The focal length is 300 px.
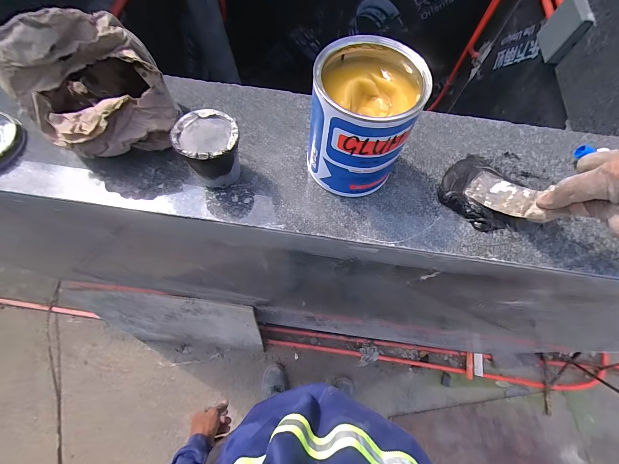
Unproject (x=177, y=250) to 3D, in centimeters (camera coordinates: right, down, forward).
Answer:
(-64.5, 9.1, 145.0)

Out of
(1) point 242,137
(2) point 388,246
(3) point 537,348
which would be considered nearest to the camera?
(2) point 388,246

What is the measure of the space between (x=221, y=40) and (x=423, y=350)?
1522mm

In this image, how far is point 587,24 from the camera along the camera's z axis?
719mm

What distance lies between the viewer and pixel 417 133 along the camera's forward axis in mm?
391

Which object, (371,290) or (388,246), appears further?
(371,290)

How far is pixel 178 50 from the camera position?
1.00 metres

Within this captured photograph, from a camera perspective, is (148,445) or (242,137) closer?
(242,137)

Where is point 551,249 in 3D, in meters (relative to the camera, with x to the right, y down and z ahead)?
(0.273, 0.020, 0.332)

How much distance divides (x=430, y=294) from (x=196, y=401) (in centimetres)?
119.2

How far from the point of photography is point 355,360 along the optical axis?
1358 millimetres

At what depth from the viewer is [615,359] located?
133.5cm

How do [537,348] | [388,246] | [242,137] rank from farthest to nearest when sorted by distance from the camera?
[537,348]
[242,137]
[388,246]

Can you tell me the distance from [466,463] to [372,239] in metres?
1.42

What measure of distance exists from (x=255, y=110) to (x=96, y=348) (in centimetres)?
147.7

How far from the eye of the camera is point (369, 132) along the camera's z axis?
24.9 cm

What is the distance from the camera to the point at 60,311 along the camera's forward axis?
139.8 cm

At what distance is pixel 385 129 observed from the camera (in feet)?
0.80

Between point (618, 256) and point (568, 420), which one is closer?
point (618, 256)

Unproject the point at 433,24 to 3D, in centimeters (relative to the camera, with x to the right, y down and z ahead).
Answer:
(58.1, -96.9, 137.8)

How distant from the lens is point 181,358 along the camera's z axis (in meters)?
1.35

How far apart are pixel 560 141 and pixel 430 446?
1.31m

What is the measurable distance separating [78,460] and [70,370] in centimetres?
34.7
